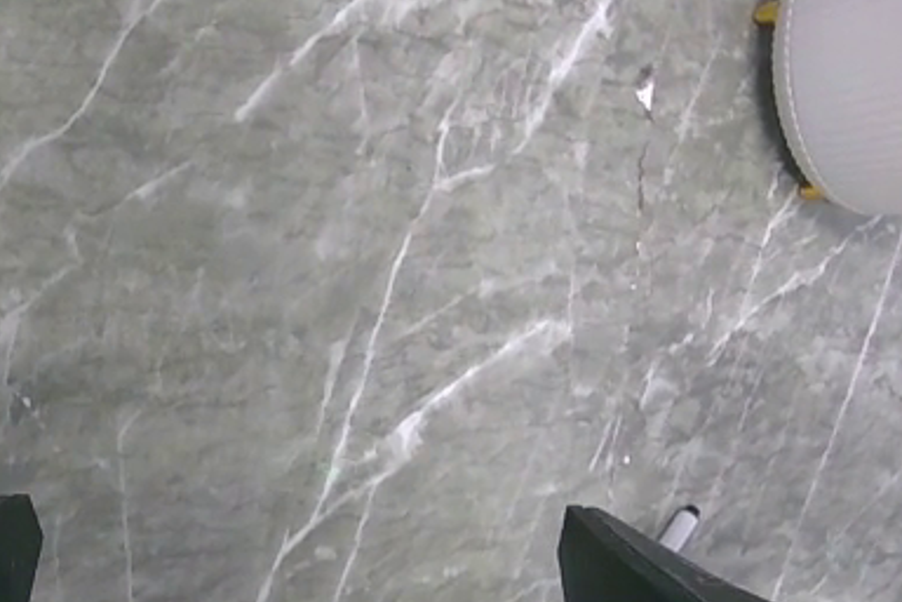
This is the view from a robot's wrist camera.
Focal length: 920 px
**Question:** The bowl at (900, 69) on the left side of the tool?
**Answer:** No

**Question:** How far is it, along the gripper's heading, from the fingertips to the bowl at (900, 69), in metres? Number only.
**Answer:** 0.262

